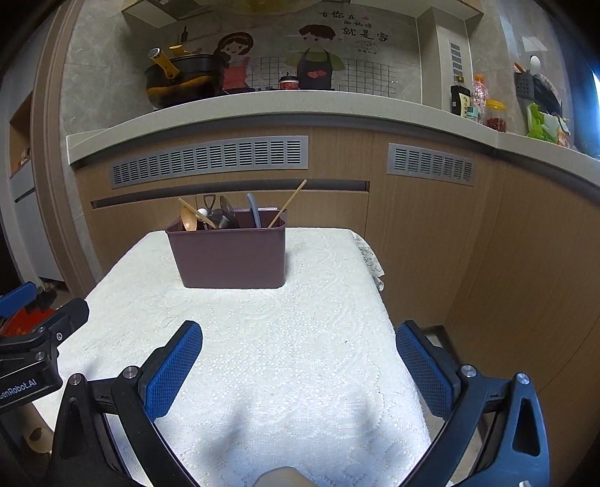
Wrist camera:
Question: 0.9 m — is point (181, 230) closer than that to the camera?
1) No 2) Yes
Answer: 2)

Question: 0.3 m — is point (257, 423) closer than that to the camera?
1) No 2) Yes
Answer: 2)

Question: 0.78 m — is point (136, 292) closer than that to the camera?
1) Yes 2) No
Answer: 1)

Question: 0.5 m — is point (141, 358) closer than that to the camera?
1) Yes 2) No
Answer: 1)

Question: 0.9 m — is point (325, 169) closer than that to the camera?
1) Yes 2) No
Answer: 1)

